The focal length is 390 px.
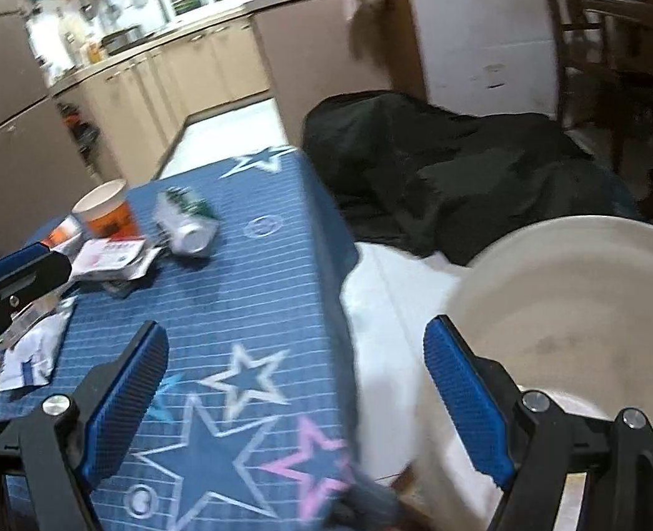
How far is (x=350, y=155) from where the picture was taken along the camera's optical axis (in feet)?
3.963

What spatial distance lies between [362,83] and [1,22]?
1.444 m

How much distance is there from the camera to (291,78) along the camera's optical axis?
146.2 cm

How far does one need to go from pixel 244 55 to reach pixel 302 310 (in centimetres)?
291.3

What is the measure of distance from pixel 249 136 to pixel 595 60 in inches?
80.35

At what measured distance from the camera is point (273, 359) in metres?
0.292

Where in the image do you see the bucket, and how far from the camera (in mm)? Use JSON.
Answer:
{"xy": [607, 289], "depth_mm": 257}

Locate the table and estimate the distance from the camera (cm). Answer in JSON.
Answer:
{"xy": [231, 314], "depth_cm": 34.0}

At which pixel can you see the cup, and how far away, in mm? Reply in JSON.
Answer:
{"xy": [106, 207], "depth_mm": 416}

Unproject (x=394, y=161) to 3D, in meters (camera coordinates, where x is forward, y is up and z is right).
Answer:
(1.161, 0.325, 0.218)

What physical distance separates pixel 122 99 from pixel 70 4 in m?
1.405

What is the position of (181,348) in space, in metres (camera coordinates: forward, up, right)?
(0.319, -0.076, -0.127)

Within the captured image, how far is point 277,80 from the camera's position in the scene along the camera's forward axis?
1.463 metres

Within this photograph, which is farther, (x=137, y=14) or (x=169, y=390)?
(x=137, y=14)

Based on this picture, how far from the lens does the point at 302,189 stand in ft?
1.598

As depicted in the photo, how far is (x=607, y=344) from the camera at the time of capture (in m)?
0.281

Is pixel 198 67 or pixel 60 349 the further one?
pixel 198 67

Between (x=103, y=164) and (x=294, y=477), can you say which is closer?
(x=294, y=477)

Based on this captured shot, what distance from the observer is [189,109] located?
9.317 feet

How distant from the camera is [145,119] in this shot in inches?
78.03

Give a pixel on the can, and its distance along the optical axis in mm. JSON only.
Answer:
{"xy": [187, 226], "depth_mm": 378}
